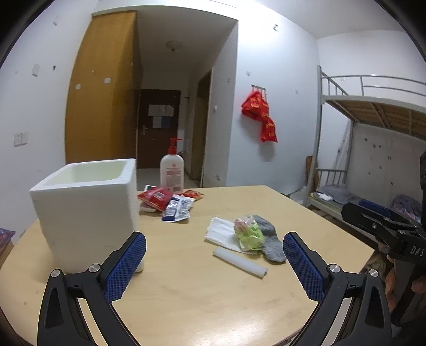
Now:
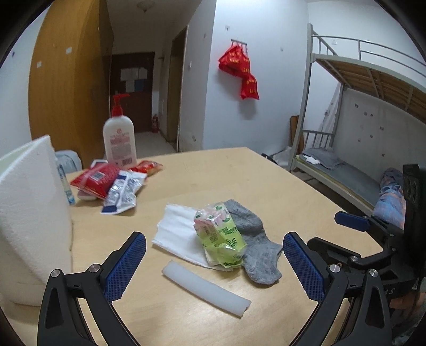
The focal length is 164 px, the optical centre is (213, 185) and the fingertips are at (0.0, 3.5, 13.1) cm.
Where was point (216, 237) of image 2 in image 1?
[247, 233]
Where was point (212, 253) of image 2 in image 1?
[244, 242]
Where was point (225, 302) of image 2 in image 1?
[252, 269]
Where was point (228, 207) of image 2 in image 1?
[254, 218]
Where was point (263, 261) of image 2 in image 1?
[276, 249]
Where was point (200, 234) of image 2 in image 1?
[237, 232]
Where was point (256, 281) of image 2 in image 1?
[271, 259]
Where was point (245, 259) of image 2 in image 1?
[264, 248]
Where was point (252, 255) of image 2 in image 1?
[268, 246]
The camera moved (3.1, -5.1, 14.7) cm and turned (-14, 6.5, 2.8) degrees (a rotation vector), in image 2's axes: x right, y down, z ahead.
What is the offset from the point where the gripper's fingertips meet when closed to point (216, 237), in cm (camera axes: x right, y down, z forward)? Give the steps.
In image 1: (247, 233)
Lens distortion: small
Corrected for the turn = (247, 233) rotated by (14, -6.5, -2.8) degrees = (228, 190)
Parallax in y = 190 - 237 = -47 px
Pixels from centre = 190 - 185 = 5 px
Depth = (focal length * move down - pixels from centre * move ahead) / parallax = (164 * (-5.1) - 5 * 14.7) / (-47) = (-836.4 - 73.5) / (-47) = -909.9 / (-47) = 19.4 cm
Right of the camera: about 0.3 cm
Down from the camera: about 6.4 cm
Offset = (right, down, depth) - fingertips = (0.3, 6.4, 19.4) - (0.0, 3.5, 13.1) = (0.3, 2.9, 6.3) cm
If I closed now, would that point be between the fingertips? no
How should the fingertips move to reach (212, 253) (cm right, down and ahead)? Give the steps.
In image 1: (244, 242)
Lens distortion: small
Corrected for the turn = (244, 242) rotated by (14, -6.5, -2.8) degrees = (226, 198)
Parallax in y = 198 - 253 = -55 px
Pixels from centre = 198 - 185 = 13 px
Depth = (focal length * move down - pixels from centre * move ahead) / parallax = (164 * (-5.1) - 13 * 14.7) / (-55) = (-836.4 - 191.1) / (-55) = -1027.5 / (-55) = 18.7 cm
Right of the camera: about -0.1 cm
Down from the camera: about 8.2 cm
Offset = (right, down, depth) - fingertips = (-0.1, 8.2, 18.7) - (0.0, 3.5, 13.1) = (-0.1, 4.7, 5.6) cm
If I closed now, would that point be between the fingertips? no
